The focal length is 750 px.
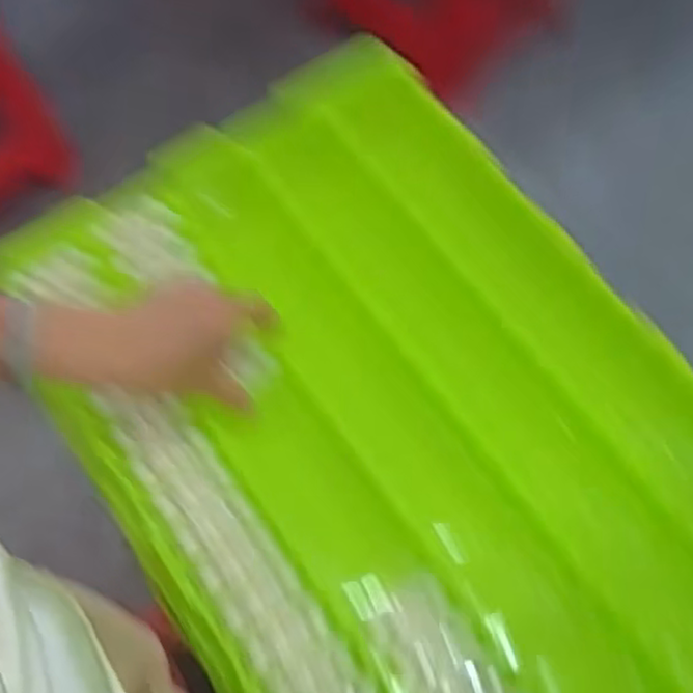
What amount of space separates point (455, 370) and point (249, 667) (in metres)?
0.264

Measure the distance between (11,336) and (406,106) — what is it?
1.250 feet

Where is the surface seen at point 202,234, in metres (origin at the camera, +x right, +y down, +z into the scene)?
(-0.122, -0.089, 0.640)

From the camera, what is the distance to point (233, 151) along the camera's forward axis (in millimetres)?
667

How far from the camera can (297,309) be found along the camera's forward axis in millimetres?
613

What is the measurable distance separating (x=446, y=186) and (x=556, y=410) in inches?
7.56

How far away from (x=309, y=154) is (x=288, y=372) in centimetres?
19.3

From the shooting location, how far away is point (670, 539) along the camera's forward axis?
0.524 meters

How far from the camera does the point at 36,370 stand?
0.406 m

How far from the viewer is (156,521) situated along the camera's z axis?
1.663ft

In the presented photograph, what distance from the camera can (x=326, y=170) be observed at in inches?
25.48

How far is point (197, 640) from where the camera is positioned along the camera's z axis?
484 millimetres

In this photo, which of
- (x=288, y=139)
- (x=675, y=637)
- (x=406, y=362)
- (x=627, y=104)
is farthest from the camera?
(x=627, y=104)

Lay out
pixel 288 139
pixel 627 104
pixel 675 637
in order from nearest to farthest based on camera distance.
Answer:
1. pixel 675 637
2. pixel 288 139
3. pixel 627 104

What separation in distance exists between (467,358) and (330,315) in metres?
0.112

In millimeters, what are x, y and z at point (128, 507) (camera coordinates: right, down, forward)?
(-158, 116, 518)

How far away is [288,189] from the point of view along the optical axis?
25.60 inches

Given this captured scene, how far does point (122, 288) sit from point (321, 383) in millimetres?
170

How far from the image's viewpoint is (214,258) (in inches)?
24.90

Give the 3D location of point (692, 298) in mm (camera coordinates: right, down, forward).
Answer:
(727, -85, 1746)

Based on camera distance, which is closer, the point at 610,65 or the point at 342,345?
the point at 342,345

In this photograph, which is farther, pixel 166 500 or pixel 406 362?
pixel 406 362

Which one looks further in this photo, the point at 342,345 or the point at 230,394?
the point at 342,345
